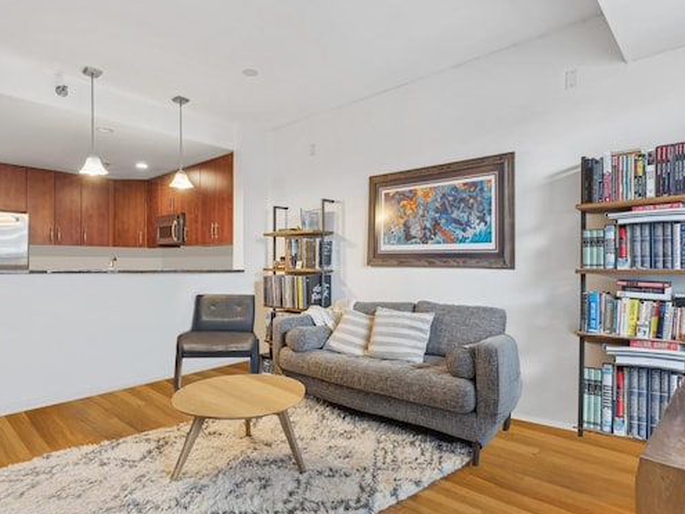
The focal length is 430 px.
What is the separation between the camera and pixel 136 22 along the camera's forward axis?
2.69 meters

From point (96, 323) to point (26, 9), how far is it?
220cm

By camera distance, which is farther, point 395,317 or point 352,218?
point 352,218

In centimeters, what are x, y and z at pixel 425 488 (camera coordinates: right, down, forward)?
(39, 110, 204)

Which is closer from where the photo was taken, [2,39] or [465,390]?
[465,390]

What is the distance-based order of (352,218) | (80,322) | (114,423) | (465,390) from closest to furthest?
(465,390) < (114,423) < (80,322) < (352,218)

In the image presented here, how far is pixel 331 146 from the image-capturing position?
4.22 metres

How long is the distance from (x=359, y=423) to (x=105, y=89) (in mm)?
3373

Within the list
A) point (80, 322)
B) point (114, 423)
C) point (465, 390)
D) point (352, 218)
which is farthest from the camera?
point (352, 218)

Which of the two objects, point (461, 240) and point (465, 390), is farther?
point (461, 240)

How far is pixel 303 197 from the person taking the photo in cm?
446

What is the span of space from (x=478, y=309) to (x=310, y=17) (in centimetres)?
217

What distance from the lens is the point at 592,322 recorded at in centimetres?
263

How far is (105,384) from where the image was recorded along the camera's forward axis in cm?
343

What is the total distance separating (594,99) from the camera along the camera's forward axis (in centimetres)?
282

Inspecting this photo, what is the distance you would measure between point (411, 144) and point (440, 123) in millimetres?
280

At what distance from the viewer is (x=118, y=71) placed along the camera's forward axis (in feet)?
10.9

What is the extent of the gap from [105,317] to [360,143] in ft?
8.75

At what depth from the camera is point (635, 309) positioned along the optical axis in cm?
252

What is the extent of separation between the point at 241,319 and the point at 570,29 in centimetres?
326

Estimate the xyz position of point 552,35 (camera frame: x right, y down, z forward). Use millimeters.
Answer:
(1382, -1458, 2988)

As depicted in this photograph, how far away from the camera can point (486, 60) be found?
3.27 metres

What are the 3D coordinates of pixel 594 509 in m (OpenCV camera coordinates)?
(1.09, 1.10, 1.91)
